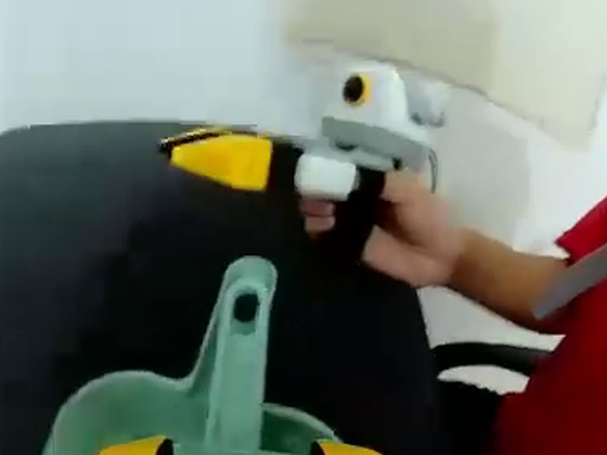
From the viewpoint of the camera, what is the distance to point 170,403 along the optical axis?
135 mm

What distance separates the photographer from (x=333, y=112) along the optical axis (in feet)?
0.821

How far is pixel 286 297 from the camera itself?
234 millimetres

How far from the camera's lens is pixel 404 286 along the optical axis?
27.1cm

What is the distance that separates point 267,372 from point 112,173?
11.55 inches

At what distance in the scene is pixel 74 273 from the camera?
211mm

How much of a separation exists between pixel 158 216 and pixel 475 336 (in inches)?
30.45

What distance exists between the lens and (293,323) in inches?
8.52

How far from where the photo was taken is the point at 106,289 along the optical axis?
206 mm

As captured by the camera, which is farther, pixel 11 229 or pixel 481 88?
pixel 481 88

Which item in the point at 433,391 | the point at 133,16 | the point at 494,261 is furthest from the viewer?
the point at 133,16

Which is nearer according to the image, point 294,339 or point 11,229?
point 294,339

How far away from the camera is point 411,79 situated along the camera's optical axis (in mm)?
222

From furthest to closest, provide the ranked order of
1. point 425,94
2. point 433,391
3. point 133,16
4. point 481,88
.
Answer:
point 481,88 → point 133,16 → point 425,94 → point 433,391

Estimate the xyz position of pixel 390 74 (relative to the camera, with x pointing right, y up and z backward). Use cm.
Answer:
(6.5, 11.0, -21.8)

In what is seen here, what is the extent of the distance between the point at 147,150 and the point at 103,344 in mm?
295

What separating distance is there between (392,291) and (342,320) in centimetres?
5.8

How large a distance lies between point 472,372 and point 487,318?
15.7 centimetres

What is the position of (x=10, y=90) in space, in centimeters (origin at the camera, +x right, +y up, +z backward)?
(-54.4, 31.2, -43.9)

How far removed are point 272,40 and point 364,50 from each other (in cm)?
13.2

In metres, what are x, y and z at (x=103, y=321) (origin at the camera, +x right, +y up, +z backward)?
(-0.129, -0.058, -0.184)

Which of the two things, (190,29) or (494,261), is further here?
(190,29)

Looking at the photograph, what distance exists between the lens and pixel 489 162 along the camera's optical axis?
1.709 ft
